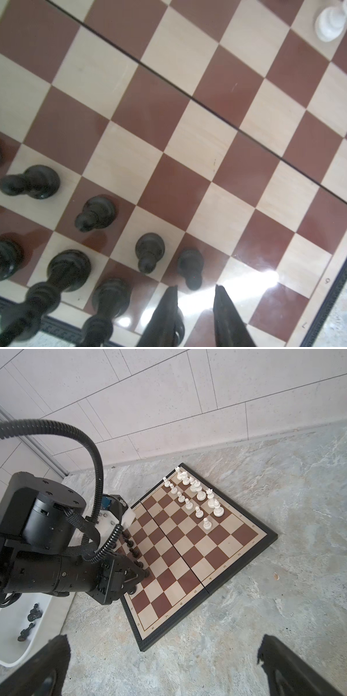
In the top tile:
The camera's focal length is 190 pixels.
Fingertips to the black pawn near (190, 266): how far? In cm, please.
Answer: 1.5 cm
